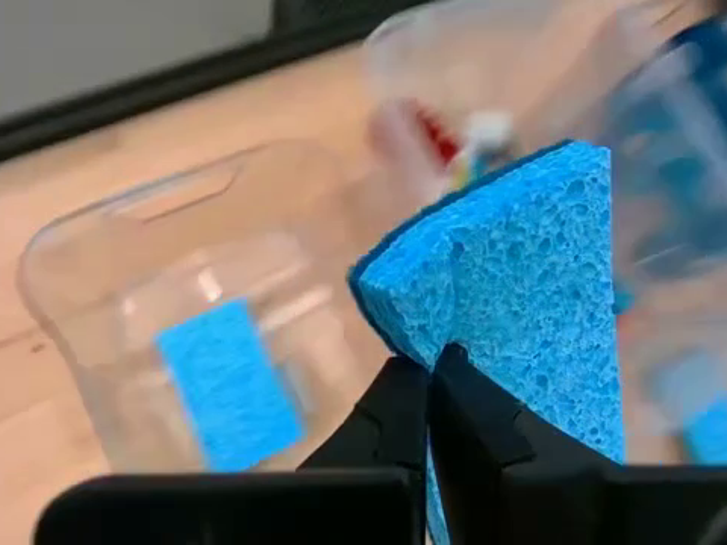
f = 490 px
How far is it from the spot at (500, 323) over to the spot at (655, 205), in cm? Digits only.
35.4
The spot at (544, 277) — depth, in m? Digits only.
0.113
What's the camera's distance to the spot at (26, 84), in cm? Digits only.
36.6
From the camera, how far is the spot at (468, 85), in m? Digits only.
0.453
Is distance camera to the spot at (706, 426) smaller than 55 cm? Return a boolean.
true
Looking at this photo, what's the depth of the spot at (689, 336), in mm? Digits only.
440
